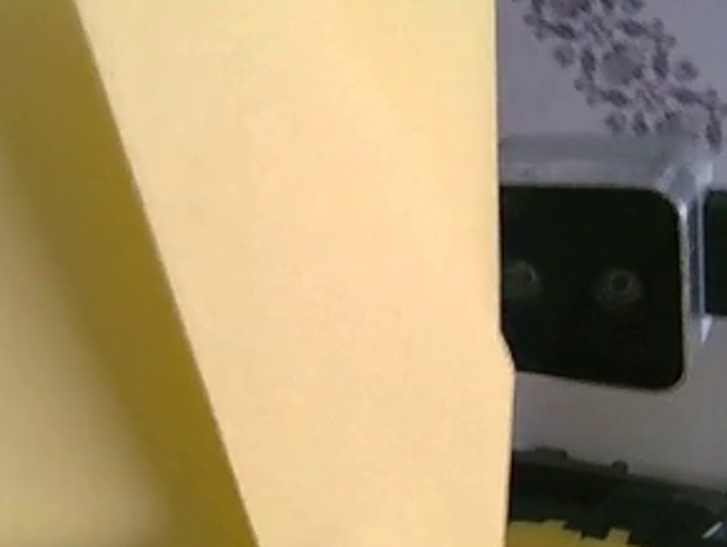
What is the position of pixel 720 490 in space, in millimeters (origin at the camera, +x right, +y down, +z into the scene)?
(69, 42, 197)

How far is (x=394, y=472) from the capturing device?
115 millimetres

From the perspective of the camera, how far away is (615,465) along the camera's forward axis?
0.202 meters

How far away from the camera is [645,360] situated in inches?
7.28

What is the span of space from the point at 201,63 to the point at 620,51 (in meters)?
0.657

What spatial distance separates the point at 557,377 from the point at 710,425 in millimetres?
29

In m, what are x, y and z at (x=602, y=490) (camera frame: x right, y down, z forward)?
(0.045, 0.041, 0.189)

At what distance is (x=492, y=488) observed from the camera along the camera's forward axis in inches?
5.26

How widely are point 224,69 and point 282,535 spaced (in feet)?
0.154

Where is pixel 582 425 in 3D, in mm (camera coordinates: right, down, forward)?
(44, 31, 202)

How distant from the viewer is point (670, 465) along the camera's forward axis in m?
0.199

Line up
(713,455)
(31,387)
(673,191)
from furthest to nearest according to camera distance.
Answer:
(713,455) > (673,191) > (31,387)

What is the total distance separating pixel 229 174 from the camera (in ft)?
0.295

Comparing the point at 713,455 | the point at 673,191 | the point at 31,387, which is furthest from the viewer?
the point at 713,455

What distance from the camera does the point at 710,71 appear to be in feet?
2.244

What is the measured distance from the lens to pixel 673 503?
176 mm

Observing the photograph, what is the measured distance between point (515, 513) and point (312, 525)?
90 mm

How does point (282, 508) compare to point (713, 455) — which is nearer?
point (282, 508)

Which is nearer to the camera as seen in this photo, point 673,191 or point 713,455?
point 673,191

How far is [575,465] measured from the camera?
19.7cm

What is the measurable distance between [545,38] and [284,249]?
25.77 inches
